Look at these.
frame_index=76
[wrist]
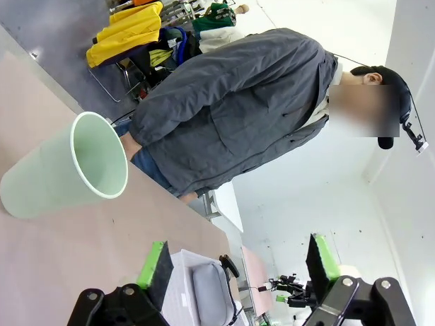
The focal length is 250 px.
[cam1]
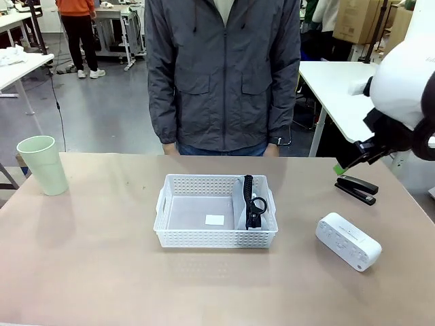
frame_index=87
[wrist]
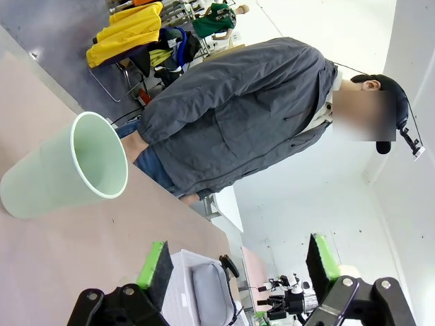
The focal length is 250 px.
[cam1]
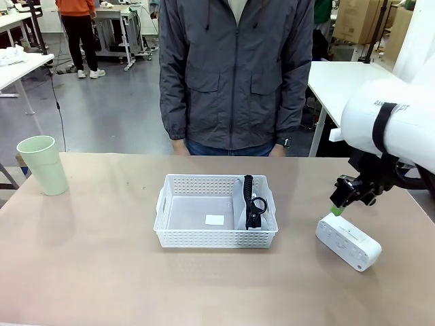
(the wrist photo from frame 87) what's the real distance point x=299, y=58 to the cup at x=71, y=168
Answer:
about 0.63 metres
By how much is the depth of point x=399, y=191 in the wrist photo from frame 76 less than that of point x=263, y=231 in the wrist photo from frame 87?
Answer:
1.11 metres
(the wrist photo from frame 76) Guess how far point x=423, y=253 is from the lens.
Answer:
about 1.97 metres
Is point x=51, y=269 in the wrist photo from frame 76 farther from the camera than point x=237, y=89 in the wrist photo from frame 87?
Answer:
no
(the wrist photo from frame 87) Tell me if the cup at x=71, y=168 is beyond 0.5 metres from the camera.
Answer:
no
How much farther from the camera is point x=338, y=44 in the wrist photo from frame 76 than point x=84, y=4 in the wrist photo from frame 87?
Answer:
1.27 metres
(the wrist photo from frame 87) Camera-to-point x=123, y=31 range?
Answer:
about 1.67 metres
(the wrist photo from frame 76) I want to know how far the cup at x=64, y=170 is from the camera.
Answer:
about 0.19 metres
